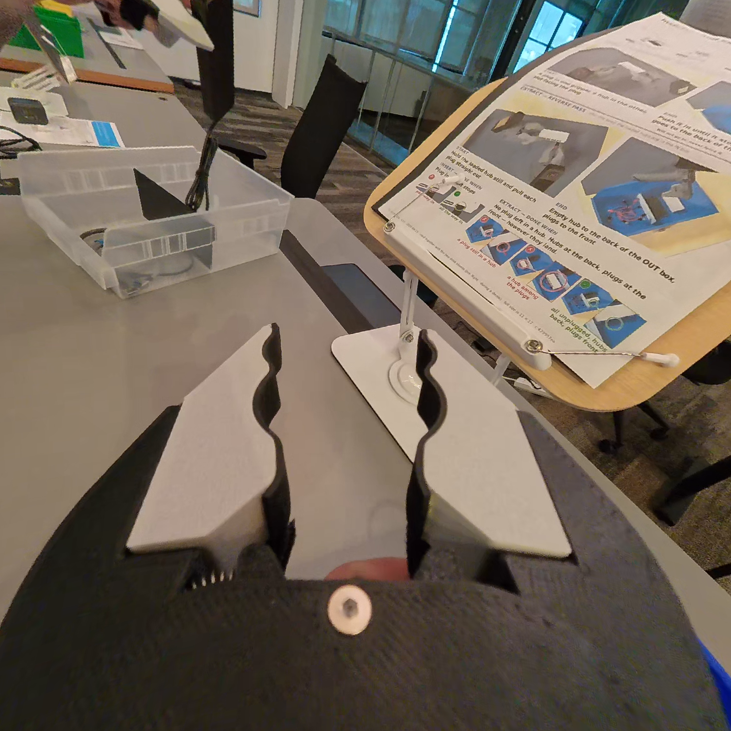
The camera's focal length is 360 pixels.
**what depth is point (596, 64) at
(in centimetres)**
Maybe 38.3 centimetres.

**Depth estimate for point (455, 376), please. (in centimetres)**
Roughly 10.5 centimetres.

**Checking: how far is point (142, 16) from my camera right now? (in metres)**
It's 0.363 metres away.

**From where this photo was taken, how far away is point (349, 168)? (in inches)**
It's about 139.3 inches away.

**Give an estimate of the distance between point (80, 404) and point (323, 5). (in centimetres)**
Somewhere around 558.0 centimetres.

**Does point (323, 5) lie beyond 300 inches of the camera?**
no

